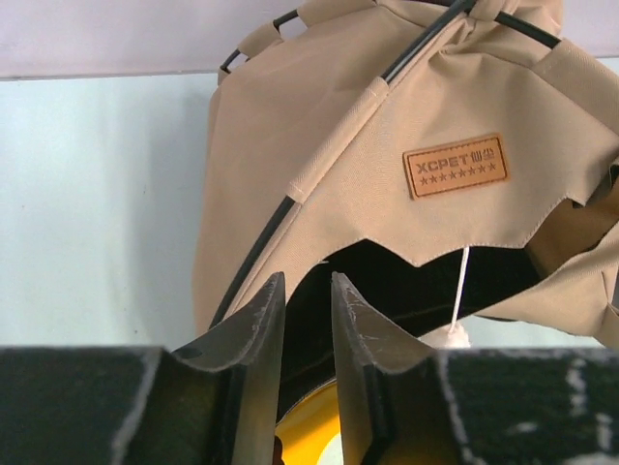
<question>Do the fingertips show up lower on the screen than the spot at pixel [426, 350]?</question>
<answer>No</answer>
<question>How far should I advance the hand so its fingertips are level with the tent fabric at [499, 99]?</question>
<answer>0.138 m</answer>
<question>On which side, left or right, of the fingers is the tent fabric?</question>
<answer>Right</answer>
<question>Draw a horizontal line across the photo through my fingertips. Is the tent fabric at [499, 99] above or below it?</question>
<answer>Above</answer>
